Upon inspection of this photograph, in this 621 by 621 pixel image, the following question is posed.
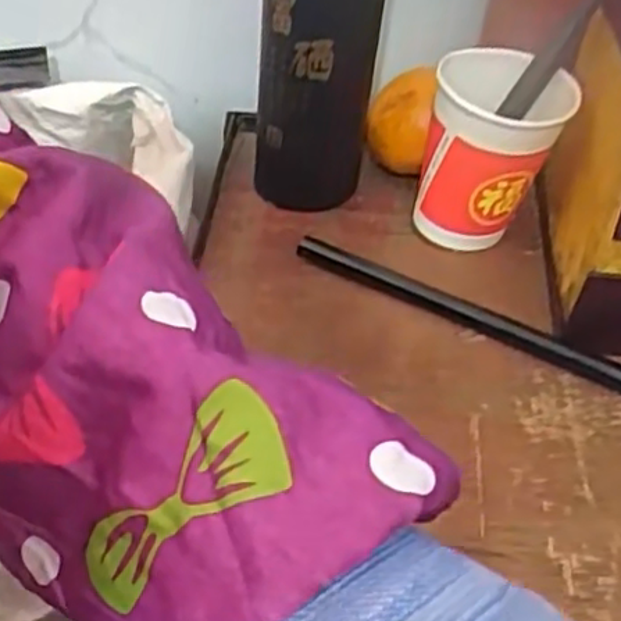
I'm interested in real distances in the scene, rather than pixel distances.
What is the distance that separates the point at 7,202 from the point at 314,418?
0.381 feet

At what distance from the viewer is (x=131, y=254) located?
0.235 metres

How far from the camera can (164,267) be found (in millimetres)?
229

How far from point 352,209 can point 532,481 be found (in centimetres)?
22.3

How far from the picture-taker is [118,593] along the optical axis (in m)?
0.200

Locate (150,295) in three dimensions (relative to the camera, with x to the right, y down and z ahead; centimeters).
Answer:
(-4.3, -0.4, 21.7)

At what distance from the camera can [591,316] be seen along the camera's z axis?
1.438 feet

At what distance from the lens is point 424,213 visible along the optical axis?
1.663 ft

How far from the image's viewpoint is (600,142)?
47.4cm

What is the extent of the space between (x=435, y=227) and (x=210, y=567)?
352 millimetres

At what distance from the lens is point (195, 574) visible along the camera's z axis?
7.28 inches

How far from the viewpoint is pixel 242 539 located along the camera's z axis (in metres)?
0.181

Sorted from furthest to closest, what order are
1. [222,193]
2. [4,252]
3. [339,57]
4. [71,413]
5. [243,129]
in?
[243,129] > [222,193] > [339,57] > [4,252] > [71,413]

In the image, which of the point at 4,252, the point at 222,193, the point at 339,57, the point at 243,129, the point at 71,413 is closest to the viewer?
the point at 71,413

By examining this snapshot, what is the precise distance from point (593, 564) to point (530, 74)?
0.274 meters

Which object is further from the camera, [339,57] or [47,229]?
[339,57]

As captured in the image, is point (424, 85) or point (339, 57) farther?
point (424, 85)

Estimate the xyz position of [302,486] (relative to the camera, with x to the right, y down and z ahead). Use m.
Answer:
(-0.002, 0.041, 0.189)

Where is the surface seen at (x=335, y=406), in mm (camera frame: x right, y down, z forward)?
(6, 25, 209)

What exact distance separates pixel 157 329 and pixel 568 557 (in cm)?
22.6

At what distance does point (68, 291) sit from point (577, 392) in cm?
28.5

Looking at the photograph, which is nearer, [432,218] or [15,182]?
[15,182]

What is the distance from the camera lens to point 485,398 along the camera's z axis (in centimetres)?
41.8
